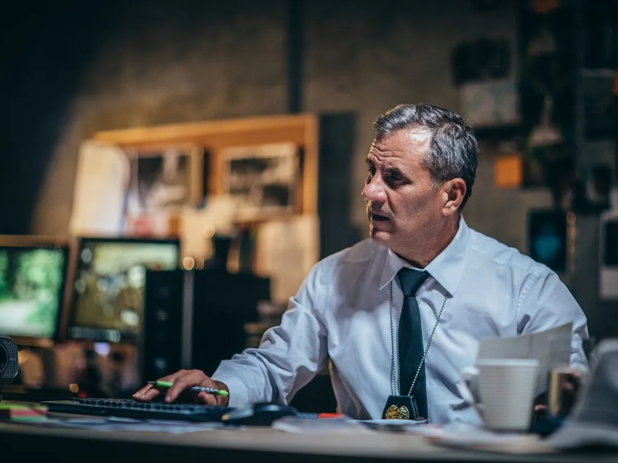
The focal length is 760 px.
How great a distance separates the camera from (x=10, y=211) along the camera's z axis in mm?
4297

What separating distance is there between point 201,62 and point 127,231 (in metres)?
0.92

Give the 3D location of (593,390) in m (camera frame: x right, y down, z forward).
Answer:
(0.37, 0.21, 0.98)

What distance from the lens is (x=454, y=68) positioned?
10.3 feet

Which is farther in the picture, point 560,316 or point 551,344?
point 560,316

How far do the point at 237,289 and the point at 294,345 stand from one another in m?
1.00

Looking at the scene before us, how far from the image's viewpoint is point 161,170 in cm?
380

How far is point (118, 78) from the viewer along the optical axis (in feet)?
13.3

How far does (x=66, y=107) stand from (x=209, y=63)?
95 cm

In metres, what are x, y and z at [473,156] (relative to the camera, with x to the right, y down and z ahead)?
(0.42, -0.19, 1.92)

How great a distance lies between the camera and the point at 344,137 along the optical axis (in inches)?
133

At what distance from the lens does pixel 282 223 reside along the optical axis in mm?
3434

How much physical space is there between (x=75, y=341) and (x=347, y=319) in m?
1.67

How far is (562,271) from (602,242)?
0.18 metres

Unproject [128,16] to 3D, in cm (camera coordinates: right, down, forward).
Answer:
(-95, -113, 404)

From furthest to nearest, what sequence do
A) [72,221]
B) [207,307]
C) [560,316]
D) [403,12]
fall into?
[72,221] > [403,12] > [207,307] > [560,316]

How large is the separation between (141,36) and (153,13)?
135 mm

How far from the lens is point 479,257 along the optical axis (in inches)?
74.2

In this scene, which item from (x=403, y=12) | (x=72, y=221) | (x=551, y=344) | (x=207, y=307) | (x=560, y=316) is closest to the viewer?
(x=551, y=344)

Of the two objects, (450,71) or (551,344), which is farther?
(450,71)

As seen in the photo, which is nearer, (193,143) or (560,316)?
(560,316)

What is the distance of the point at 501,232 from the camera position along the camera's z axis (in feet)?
9.93

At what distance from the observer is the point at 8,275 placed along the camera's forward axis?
10.2ft
